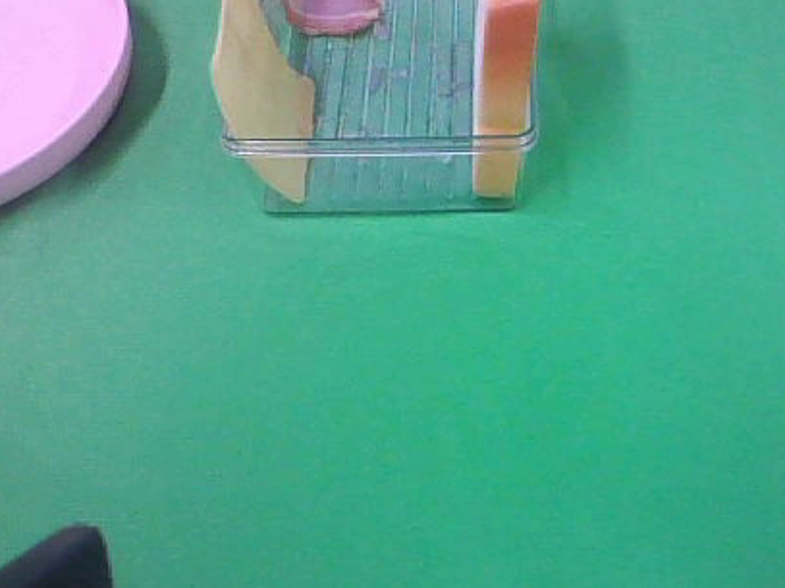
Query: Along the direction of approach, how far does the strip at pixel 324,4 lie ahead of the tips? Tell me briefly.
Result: The strip at pixel 324,4: 43.5 cm.
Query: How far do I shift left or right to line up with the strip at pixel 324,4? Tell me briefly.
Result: Best guess: 6.6 cm to the left.
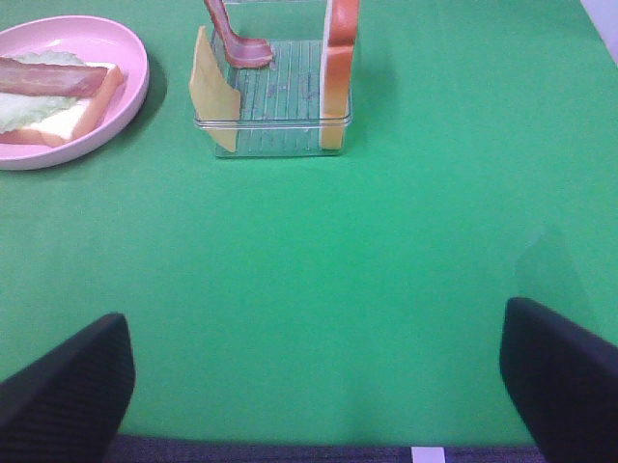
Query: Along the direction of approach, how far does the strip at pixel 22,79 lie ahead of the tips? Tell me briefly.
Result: The strip at pixel 22,79: 35.8 cm.
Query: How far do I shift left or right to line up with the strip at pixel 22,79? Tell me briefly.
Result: Best guess: 25.1 cm to the left.
